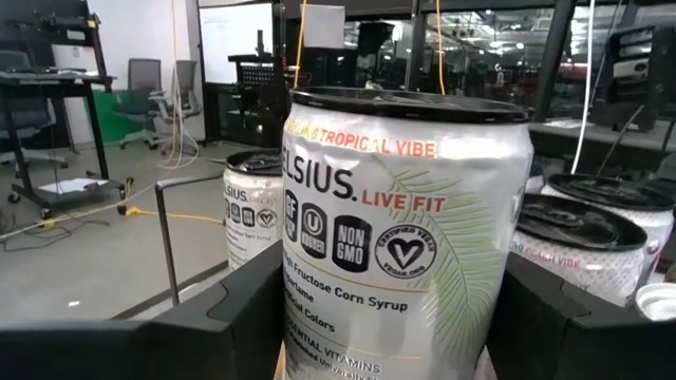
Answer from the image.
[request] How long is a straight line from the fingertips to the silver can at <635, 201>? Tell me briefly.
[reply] 6 inches away.
